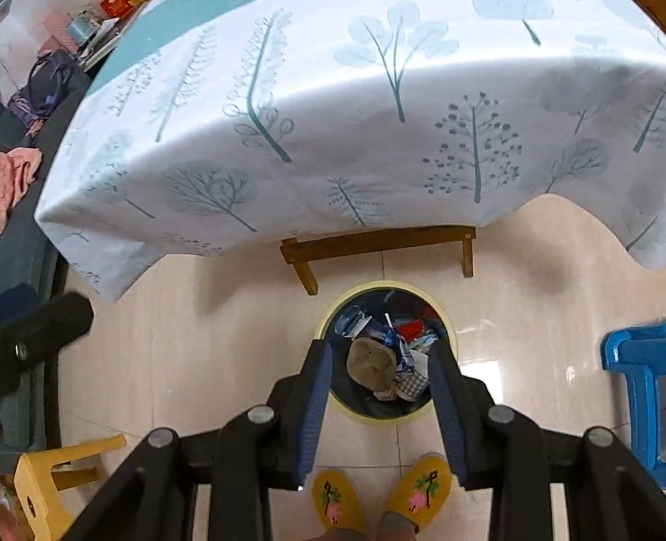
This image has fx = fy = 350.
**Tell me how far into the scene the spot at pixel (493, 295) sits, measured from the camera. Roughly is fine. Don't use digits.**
Seventy-two centimetres

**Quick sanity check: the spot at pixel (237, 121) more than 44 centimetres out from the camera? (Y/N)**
N

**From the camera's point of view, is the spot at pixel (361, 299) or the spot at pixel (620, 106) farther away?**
The spot at pixel (361, 299)

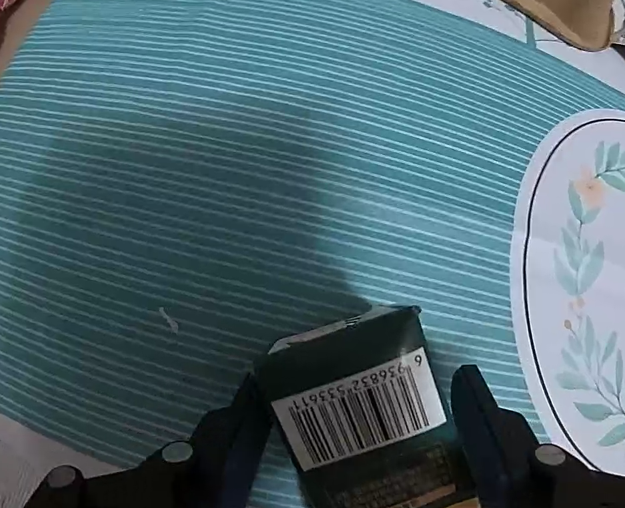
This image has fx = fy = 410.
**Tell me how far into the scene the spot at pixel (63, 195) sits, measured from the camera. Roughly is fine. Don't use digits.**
Fourteen centimetres

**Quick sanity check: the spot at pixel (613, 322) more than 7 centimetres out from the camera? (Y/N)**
Y

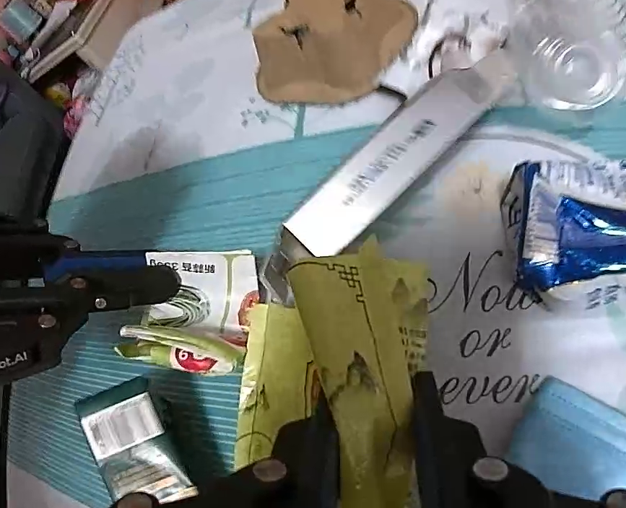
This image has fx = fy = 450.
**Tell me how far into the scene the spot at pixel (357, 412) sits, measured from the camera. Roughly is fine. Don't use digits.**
Ten centimetres

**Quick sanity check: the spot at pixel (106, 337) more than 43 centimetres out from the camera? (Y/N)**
N

